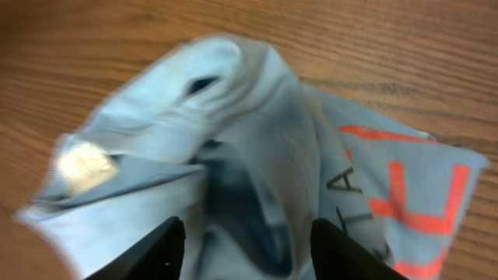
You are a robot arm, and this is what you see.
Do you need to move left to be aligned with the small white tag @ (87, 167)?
yep
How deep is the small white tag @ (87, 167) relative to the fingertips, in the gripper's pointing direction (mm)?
49
